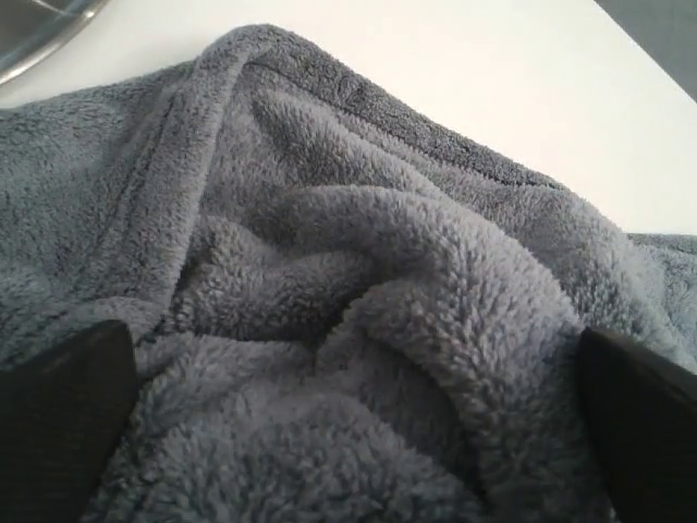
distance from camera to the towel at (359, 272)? It's 154 millimeters away.
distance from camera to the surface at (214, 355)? It's 134 millimeters away.
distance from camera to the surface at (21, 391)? It's 84 millimeters away.
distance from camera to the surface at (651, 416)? It's 93 millimeters away.
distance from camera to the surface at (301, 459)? It's 100 millimeters away.
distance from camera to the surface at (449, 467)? It's 103 millimeters away.
